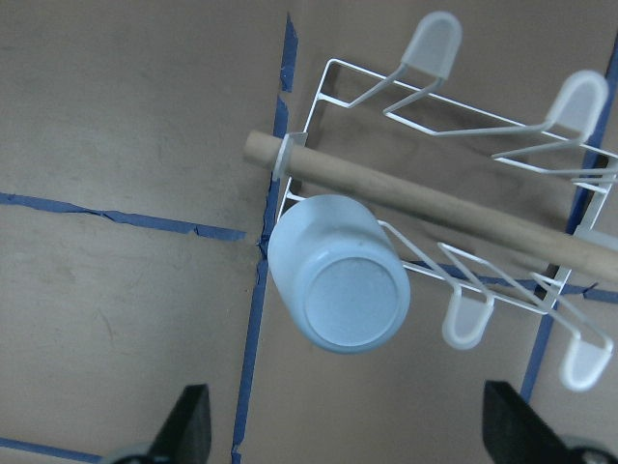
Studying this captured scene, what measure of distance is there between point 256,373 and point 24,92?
0.977 ft

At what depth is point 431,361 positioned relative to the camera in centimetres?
38.1

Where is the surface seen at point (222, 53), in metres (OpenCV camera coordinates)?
(-0.069, -0.132, 0.336)

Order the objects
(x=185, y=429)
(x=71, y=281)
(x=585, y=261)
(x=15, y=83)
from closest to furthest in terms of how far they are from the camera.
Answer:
(x=185, y=429), (x=585, y=261), (x=15, y=83), (x=71, y=281)

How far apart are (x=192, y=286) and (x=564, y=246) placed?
11.38 inches

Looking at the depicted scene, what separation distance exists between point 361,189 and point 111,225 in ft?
0.887

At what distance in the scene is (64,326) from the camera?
0.393 meters

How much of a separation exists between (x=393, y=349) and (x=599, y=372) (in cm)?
18.8

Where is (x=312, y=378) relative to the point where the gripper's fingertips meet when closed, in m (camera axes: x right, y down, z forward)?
(-0.013, 0.071, 0.231)

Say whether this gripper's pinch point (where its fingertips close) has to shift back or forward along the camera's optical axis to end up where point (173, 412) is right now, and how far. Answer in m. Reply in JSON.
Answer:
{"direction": "back", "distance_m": 0.033}

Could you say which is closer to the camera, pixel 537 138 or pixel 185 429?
pixel 185 429

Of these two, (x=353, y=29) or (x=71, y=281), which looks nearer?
(x=353, y=29)

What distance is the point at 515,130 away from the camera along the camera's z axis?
0.333 m

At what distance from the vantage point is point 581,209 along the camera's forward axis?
1.132 ft

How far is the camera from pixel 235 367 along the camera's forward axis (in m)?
0.393

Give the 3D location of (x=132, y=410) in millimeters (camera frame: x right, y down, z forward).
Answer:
(-167, 166, 408)

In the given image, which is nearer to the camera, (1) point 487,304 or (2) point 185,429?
(2) point 185,429

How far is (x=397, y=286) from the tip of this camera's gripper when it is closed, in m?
0.061

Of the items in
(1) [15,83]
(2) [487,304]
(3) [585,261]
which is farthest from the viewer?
(1) [15,83]

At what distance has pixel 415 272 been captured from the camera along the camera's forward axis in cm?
36.4

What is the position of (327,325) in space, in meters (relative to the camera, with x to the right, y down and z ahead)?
(0.006, 0.044, 0.204)

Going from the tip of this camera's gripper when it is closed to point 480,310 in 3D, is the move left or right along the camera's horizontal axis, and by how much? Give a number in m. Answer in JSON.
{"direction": "right", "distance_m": 0.066}

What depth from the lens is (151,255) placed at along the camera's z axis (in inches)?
14.73

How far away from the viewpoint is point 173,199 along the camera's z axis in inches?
14.27

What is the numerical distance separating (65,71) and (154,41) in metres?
0.075

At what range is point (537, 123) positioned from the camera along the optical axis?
0.334 m

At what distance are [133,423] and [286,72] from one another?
34.0cm
